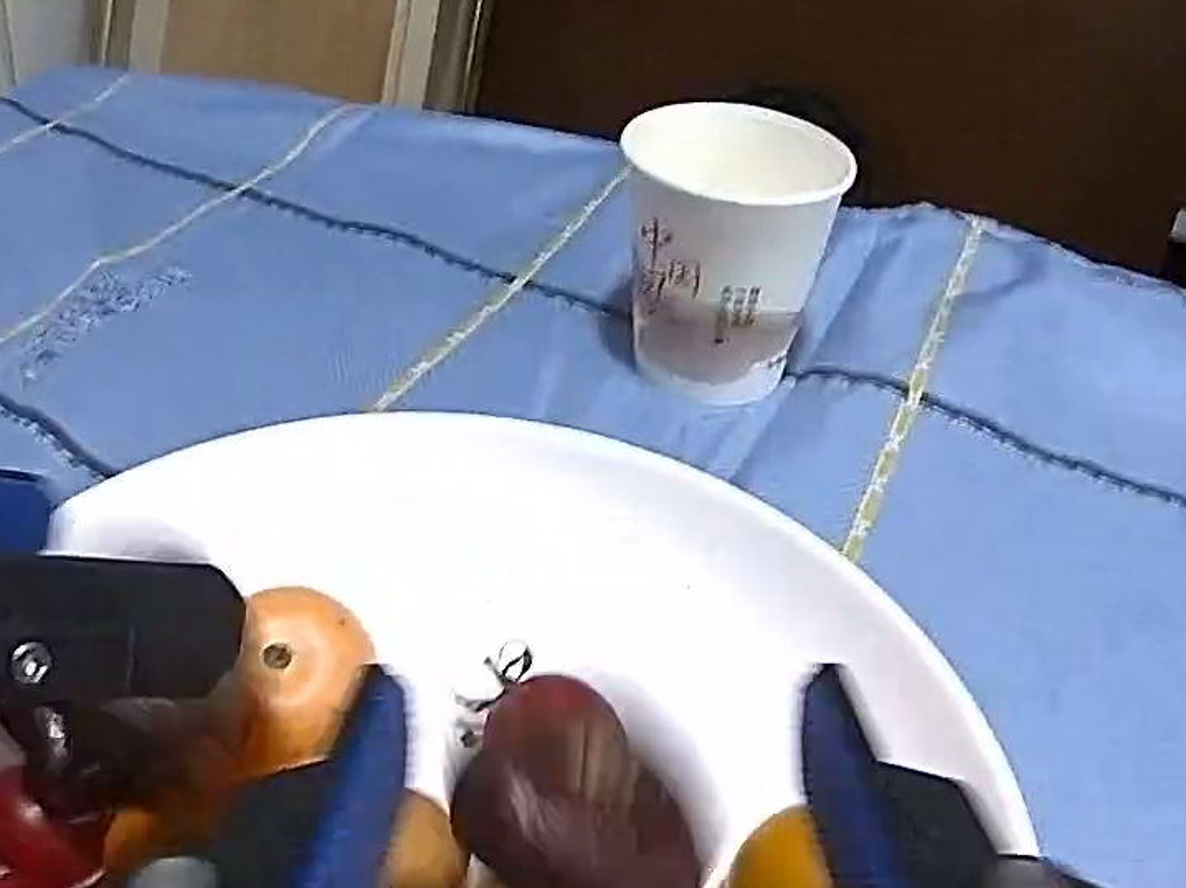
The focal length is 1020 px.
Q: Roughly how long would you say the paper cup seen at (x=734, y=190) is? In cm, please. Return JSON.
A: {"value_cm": 9.8}
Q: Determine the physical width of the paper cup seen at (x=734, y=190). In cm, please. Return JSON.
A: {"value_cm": 5.9}
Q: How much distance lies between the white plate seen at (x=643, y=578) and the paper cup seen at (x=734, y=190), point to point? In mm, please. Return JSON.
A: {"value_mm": 131}
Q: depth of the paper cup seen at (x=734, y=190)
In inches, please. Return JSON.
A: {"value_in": 12.3}
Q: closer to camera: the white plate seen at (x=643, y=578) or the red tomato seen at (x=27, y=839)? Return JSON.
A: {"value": "red tomato"}
